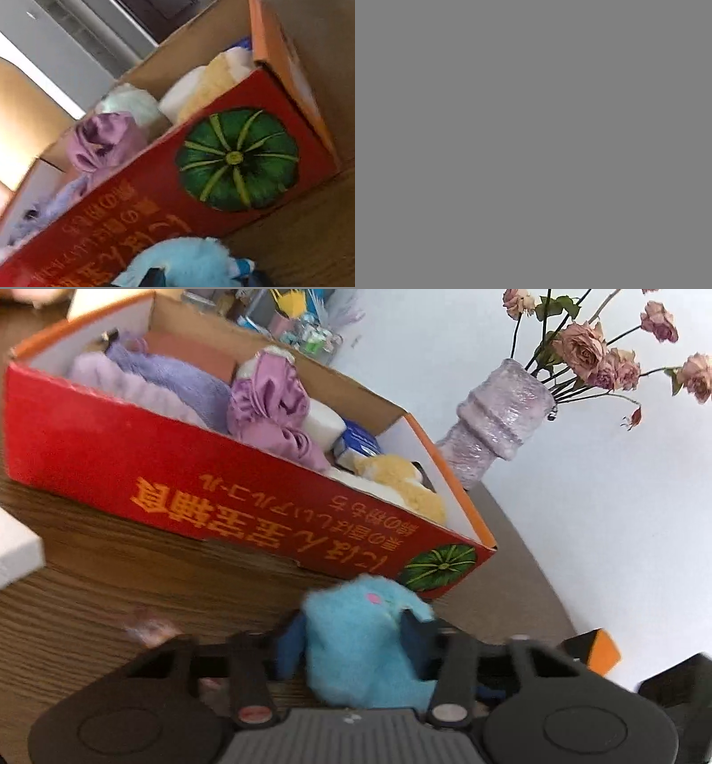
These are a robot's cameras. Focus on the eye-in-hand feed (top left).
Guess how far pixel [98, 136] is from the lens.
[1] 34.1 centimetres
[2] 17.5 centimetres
[1]
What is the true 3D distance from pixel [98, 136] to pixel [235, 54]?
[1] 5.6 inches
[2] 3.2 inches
[1]
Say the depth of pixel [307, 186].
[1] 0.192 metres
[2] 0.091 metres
[1]
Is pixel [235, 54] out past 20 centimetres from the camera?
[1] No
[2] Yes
[2]
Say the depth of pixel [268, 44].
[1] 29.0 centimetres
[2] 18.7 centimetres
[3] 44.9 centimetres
[2]
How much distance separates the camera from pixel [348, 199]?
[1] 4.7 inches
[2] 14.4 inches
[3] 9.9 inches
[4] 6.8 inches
[4]
